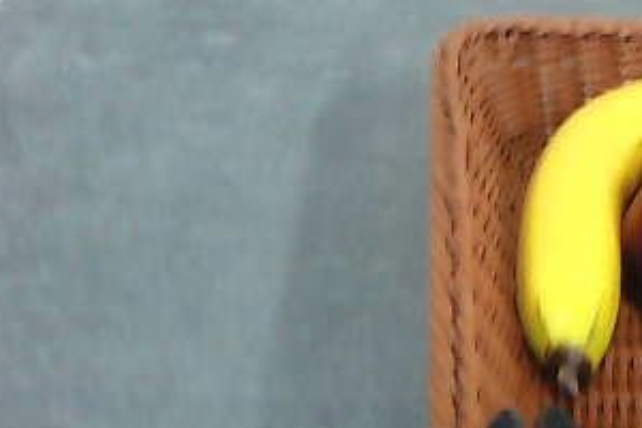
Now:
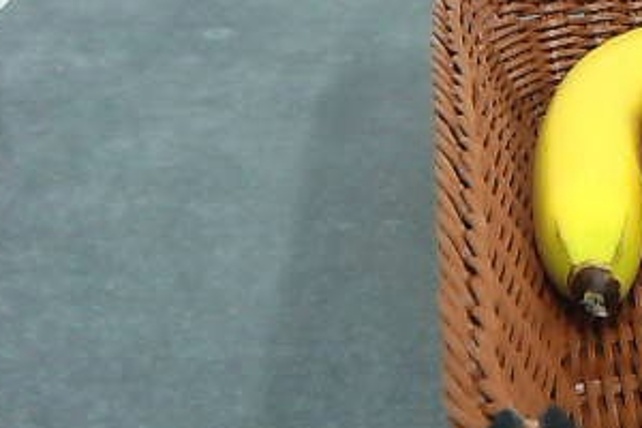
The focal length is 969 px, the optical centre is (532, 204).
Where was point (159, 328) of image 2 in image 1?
[162, 362]
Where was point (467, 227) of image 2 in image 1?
[455, 310]
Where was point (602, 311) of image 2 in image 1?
[574, 388]
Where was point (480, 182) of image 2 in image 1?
[469, 258]
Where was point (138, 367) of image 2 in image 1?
[143, 402]
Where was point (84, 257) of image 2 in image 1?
[91, 282]
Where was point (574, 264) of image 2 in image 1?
[551, 340]
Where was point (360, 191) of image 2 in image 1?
[353, 225]
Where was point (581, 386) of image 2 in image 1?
out of view
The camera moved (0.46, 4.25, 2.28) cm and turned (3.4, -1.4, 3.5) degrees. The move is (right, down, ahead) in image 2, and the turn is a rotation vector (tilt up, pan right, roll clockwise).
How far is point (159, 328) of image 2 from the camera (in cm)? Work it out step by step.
Match in image 1: (162, 362)
Lens distortion: small
With the camera's turn undone = (162, 362) rotated by (-3.4, 1.4, -3.5) degrees = (197, 442)
Parallax in y = 442 − 328 = 114 px
Pixels from centre = 442 − 204 = 238 px
Depth = (focal length × move down − pixels from centre × move ahead) / parallax = (969 × 4.25 − 238 × 2.28) / 114 = (4118.25 − 542.64) / 114 = 3575.61 / 114 = 31.4 cm
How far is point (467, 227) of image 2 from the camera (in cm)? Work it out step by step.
Match in image 1: (455, 310)
Lens distortion: small
With the camera's turn undone = (455, 310) rotated by (-3.4, 1.4, -3.5) degrees = (487, 372)
Parallax in y = 372 − 227 = 145 px
Pixels from centre = 372 − 204 = 168 px
Depth = (focal length × move down − pixels from centre × move ahead) / parallax = (969 × 4.25 − 168 × 2.28) / 145 = (4118.25 − 383.04) / 145 = 3735.21 / 145 = 25.8 cm
